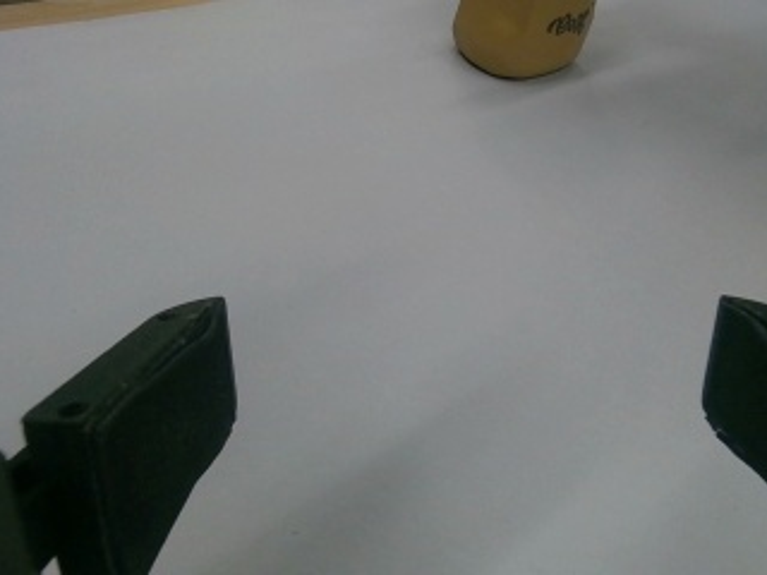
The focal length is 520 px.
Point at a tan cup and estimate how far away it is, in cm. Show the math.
Pixel: (518, 37)
Edge pixels: (456, 39), (583, 39)
Apparent size = 583 - 456 = 127 px
True size ≈ 7.6 cm
Distance from the camera = focal length · true size / apparent size = 520 · 7.6 / 127 = 31.1 cm
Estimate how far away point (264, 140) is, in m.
0.250
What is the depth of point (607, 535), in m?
0.143
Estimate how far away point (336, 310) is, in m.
0.186
